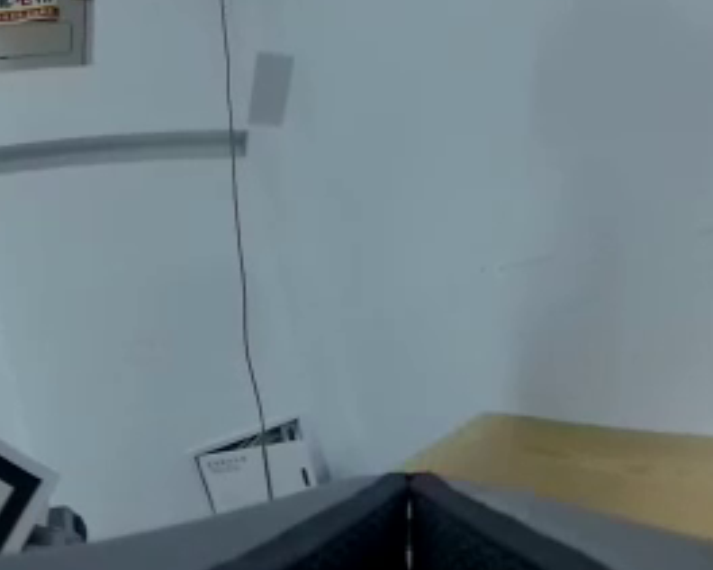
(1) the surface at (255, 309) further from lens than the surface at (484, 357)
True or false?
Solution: True
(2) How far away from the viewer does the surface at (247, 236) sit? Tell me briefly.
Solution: Looks like 42.0 inches.
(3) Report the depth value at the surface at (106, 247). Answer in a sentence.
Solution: I'd say 35.3 inches.
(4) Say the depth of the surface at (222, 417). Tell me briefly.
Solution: Maybe 39.0 inches.
